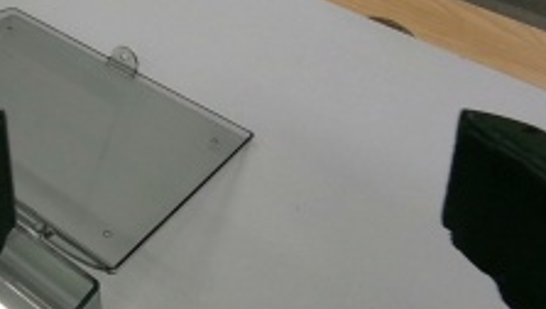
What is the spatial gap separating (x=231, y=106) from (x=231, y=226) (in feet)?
0.252

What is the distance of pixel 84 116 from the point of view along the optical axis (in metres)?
0.279

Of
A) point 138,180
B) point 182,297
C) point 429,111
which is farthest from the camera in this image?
point 429,111

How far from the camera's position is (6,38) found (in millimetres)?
305

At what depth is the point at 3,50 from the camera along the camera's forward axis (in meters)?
0.298

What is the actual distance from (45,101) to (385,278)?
0.196m

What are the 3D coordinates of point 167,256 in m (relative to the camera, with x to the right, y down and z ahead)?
(-0.048, 0.046, 0.240)

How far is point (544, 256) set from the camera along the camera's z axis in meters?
0.083

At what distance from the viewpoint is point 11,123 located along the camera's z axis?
267 millimetres

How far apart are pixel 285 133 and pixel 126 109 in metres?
0.089

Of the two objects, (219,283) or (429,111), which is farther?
(429,111)

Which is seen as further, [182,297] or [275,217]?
[275,217]

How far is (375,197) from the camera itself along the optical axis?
0.922ft

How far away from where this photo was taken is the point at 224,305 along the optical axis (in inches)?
9.14

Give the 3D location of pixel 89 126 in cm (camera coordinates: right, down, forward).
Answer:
(-9.9, -1.5, 27.5)

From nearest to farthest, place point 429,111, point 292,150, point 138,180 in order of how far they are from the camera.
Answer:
point 138,180 < point 292,150 < point 429,111

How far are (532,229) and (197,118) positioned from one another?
8.80 inches

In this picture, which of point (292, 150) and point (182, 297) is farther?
point (292, 150)

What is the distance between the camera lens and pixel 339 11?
14.67 inches

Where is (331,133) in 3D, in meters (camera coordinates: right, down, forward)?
(0.031, -0.012, 0.302)

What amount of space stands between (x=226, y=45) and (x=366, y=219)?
0.138 meters

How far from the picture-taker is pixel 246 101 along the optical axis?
0.307 metres

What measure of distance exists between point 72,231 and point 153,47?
0.133 meters
